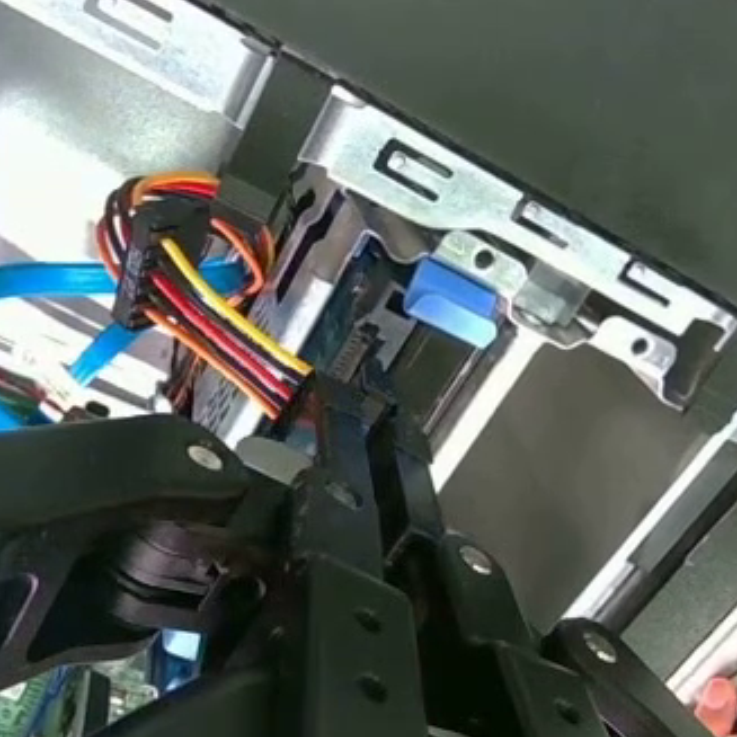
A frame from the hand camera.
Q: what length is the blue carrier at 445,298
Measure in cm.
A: 1.7
